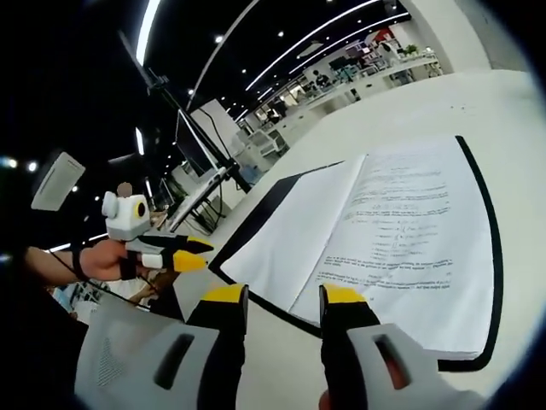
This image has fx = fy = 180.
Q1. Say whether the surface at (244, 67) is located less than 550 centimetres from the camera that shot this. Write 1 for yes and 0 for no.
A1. 1

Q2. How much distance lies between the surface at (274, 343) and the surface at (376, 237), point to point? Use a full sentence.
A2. Taking depth into account, the surface at (274, 343) and the surface at (376, 237) are 15.3 centimetres apart.

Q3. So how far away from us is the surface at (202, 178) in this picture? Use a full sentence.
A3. The distance from the camera to the surface at (202, 178) is 70.9 centimetres.

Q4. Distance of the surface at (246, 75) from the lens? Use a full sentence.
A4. The camera sees the surface at (246, 75) at a depth of 418.6 centimetres.

